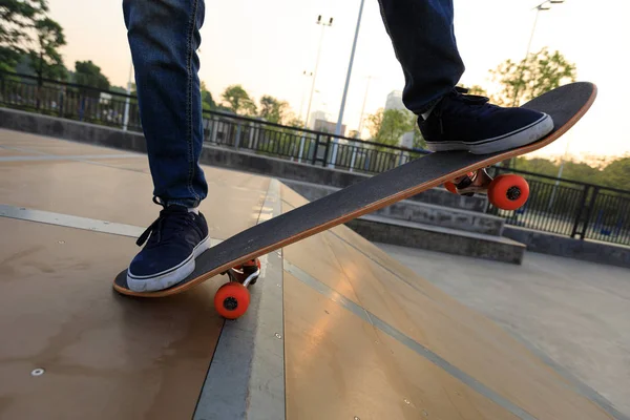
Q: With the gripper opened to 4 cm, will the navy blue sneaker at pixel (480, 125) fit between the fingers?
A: nope
